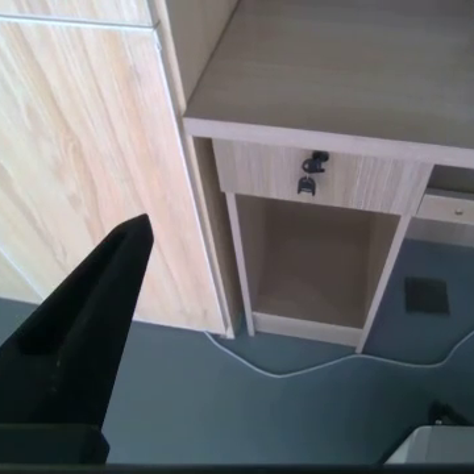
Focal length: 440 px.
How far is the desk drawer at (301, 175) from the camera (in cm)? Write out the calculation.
Actual size ≈ 29.4 cm
Endpoints: (217, 166), (421, 189)
Apparent size = √((421 − 217)² + (189 − 166)²) = 205 px
Depth = focal length × actual size / apparent size = 440 × 29.4 / 205 = 63.1 cm
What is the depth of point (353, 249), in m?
1.15
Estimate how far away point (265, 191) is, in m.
0.66
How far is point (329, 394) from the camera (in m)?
1.05
